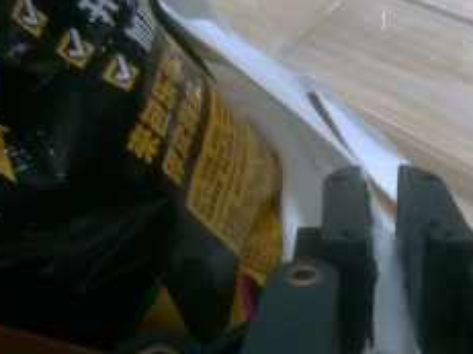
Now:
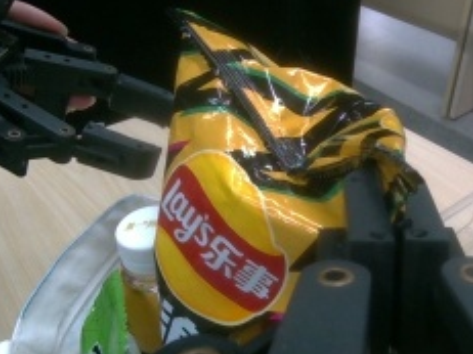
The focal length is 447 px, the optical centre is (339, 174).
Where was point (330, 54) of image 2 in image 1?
out of view
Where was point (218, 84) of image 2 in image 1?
out of view
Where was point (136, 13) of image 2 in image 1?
out of view
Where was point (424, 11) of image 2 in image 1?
out of view
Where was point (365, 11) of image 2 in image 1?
out of view
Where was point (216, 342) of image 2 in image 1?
on the gripper
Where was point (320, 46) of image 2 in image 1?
out of view
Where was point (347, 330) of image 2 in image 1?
on the gripper
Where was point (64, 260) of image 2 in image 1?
out of view
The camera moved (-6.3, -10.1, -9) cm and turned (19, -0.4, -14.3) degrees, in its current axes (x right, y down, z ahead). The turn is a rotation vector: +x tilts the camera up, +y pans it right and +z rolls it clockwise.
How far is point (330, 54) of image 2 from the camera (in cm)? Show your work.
Match in image 1: out of view, so can't triangulate
Estimated depth ~ 156.9 cm
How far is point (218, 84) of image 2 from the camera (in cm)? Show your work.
Match in image 1: out of view, so can't triangulate
Estimated depth ~ 15.3 cm
